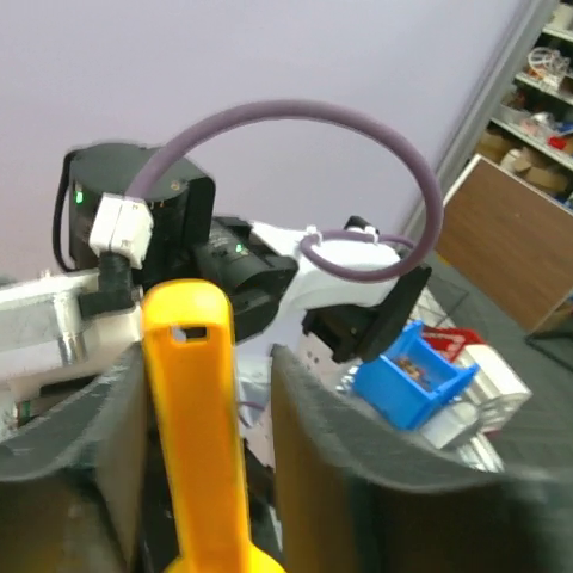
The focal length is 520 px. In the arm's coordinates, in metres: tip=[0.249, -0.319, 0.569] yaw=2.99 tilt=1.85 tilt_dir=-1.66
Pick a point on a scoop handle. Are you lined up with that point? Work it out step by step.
Scoop handle: at (196, 441)
Where the gripper would land, going straight down: (150, 551)
Offset right in the image ≈ -0.002 m
Offset up in the image ≈ -0.028 m (as if seen from straight overhead; perspective puts the point's pixel above the landing spot)
Image right, in the arm's axes = (cos(yaw), sin(yaw)) = (cos(2.99), sin(2.99)) = (-0.989, 0.151)
Image up, in the arm's axes = (-sin(yaw), cos(yaw)) = (-0.151, -0.989)
Move = offset right × image right + offset up × image up = -0.002 × (-0.989, 0.151) + (-0.028) × (-0.151, -0.989) = (0.006, 0.027) m
Target = tip + move = (0.249, -0.319) + (0.006, 0.027) = (0.255, -0.292) m
Length of the move = √(0.006² + 0.027²) = 0.028 m
Lined up (within 0.02 m)? 0.028 ≥ 0.02, so no
